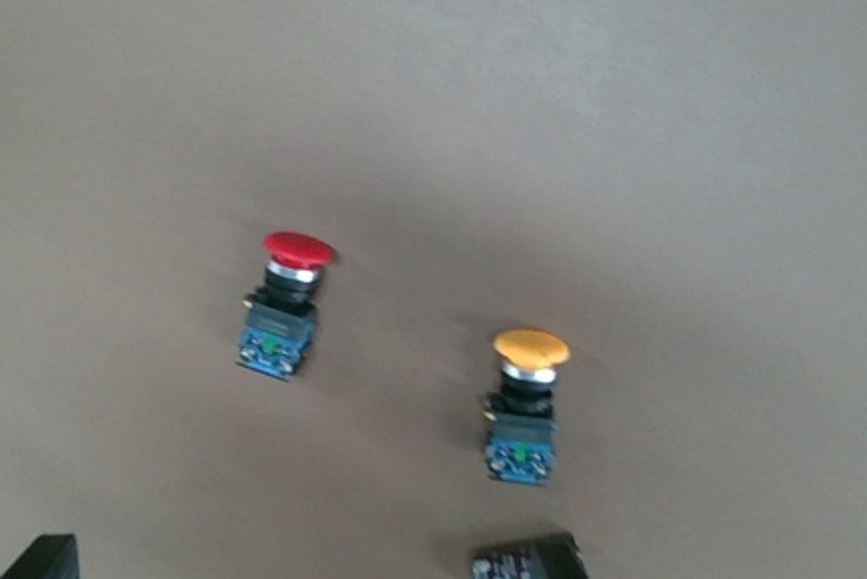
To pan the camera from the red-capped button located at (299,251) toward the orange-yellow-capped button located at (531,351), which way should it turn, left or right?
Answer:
right
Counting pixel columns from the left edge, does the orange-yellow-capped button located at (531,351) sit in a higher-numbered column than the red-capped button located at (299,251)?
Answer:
yes
